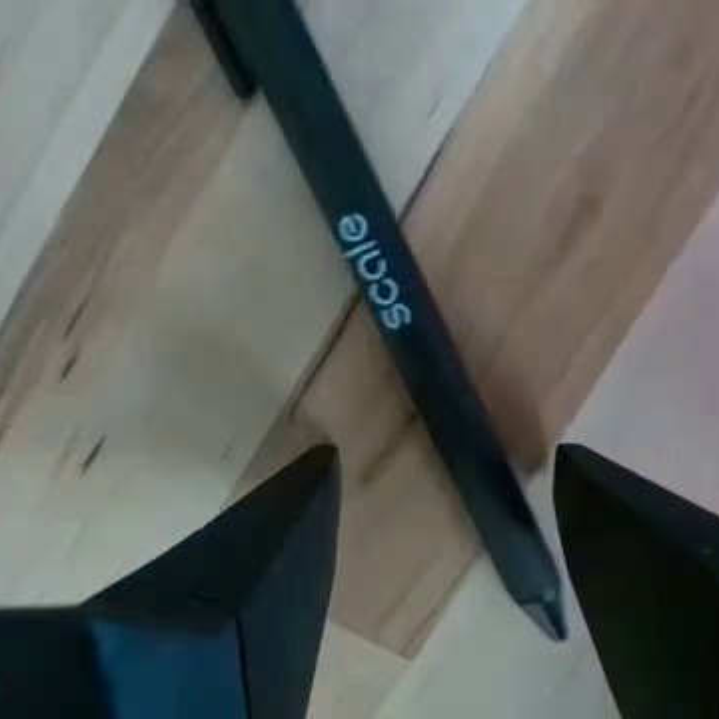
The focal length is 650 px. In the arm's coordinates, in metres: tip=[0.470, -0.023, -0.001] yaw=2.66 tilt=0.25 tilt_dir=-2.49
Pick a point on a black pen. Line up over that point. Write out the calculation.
Black pen: at (256, 32)
Where the gripper would land: (455, 471)
Gap right in the image ~ -0.031 m
Gap up in the image ~ 0.066 m
Image right, in the arm's axes = (cos(yaw), sin(yaw)) = (cos(2.66), sin(2.66)) = (-0.886, 0.463)
Image up, in the arm's axes = (-sin(yaw), cos(yaw)) = (-0.463, -0.886)
Move = gap right * image right + gap up * image up = -0.031 * (-0.886, 0.463) + 0.066 * (-0.463, -0.886) = (-0.003, -0.073) m
Target = tip + move = (0.470, -0.023) + (-0.003, -0.073) = (0.467, -0.096) m
Distance to move = sqrt((-0.003)**2 + (-0.073)**2) = 0.073 m
Lined up before moving (within 0.02 m)? 0.073 >= 0.02, so no
